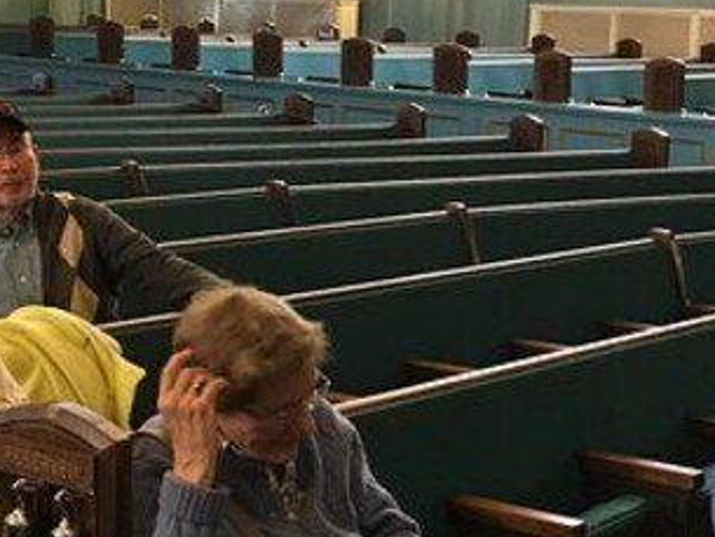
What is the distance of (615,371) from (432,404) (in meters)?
0.68

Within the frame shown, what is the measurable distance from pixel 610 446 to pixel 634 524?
335 mm

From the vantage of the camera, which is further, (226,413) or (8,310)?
(8,310)

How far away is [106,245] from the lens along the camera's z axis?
3.63 meters

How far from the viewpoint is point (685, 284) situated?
5022 millimetres

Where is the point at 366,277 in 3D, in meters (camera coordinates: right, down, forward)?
(0.03, 0.03, 4.84)

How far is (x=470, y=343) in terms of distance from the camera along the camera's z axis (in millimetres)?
4271

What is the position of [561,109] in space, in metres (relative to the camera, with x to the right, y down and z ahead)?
(1.17, -0.91, 9.47)

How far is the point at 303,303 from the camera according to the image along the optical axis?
3.77m

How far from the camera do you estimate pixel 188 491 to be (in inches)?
77.7

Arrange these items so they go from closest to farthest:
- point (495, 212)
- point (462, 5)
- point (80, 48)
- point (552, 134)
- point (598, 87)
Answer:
point (495, 212) → point (552, 134) → point (598, 87) → point (80, 48) → point (462, 5)

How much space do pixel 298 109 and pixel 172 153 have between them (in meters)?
2.35

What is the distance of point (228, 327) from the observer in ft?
7.01

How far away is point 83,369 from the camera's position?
292cm

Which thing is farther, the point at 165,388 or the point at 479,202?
the point at 479,202

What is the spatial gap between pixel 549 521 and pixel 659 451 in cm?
85

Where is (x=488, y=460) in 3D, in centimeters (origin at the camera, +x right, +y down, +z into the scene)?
(25, 37, 319)

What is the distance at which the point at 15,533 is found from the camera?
6.76 ft

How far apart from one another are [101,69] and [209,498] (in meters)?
9.69

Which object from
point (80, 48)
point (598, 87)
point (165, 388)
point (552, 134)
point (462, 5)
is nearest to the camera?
point (165, 388)

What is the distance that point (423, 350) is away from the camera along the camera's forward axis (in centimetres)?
413

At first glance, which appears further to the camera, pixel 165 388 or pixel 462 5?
pixel 462 5

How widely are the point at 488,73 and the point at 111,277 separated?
338 inches
